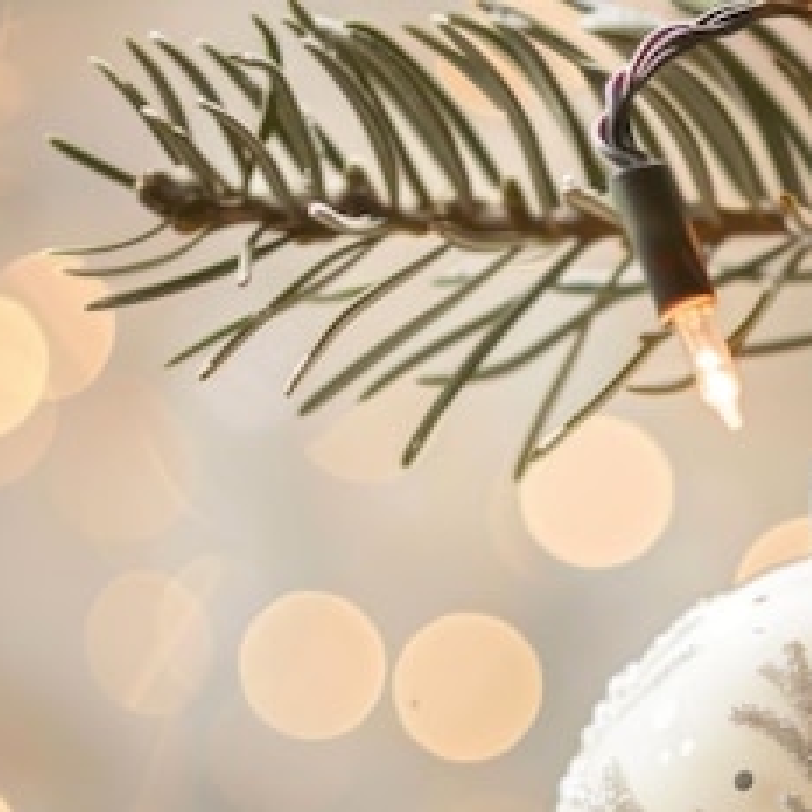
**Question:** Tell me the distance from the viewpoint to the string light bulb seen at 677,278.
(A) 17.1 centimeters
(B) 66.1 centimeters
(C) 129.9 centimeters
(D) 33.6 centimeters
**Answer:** (D)

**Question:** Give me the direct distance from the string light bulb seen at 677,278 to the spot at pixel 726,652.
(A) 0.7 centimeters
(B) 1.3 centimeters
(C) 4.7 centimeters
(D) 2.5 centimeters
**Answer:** (C)

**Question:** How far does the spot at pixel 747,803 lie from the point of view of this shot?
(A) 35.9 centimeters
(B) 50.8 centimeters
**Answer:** (A)

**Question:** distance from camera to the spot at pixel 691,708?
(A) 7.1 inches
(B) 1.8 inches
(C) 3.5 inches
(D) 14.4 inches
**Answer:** (D)

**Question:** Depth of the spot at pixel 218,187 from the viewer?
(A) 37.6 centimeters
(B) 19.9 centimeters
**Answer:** (A)

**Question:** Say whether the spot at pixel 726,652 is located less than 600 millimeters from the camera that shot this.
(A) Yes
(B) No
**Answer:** (A)

